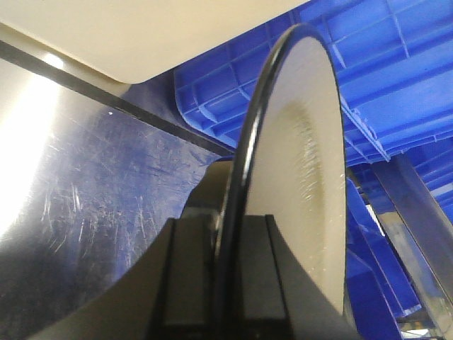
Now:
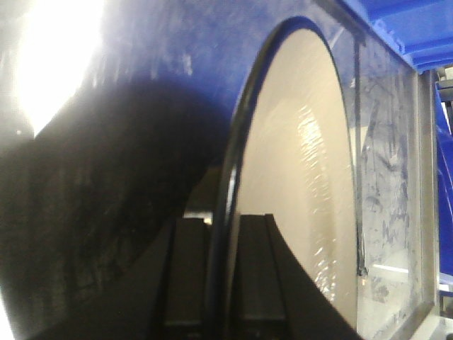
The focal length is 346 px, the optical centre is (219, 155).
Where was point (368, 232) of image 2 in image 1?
hidden
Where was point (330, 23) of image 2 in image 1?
[208, 154]
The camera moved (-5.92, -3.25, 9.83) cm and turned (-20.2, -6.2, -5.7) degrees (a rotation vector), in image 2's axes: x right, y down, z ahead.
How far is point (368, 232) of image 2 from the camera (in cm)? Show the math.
In image 1: hidden, so can't triangulate
Depth by eye ≈ 40.5 cm
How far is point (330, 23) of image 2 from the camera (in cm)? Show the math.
In image 1: (208, 154)
Lens distortion: small
With the camera's turn undone = (208, 154) rotated by (20.2, 6.2, 5.7) degrees = (253, 27)
Parallax in x = 253 - 330 = -77 px
Pixels from centre = 253 - 219 = 34 px
Depth = (focal length × move right - pixels from centre × move ahead) / parallax = (346 × (-5.92) - 34 × 9.83) / (-77) = (-2048.32 - 334.22) / (-77) = -2382.54 / (-77) = 30.9 cm
